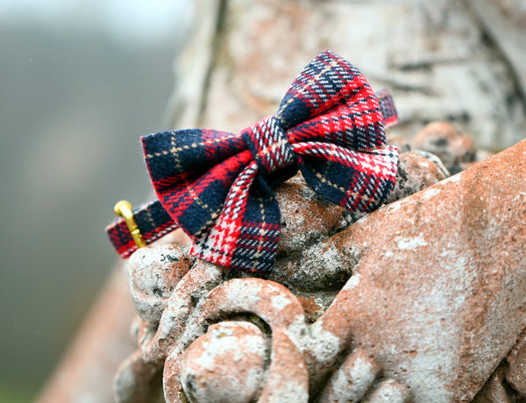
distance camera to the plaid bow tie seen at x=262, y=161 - 311 millimetres
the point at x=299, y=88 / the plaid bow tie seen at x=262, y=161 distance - 40 millimetres
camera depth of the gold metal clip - 348 millimetres
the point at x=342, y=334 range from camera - 293 millimetres
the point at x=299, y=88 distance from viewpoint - 327 millimetres
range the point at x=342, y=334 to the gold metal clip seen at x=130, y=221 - 117 millimetres
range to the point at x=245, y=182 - 311 millimetres
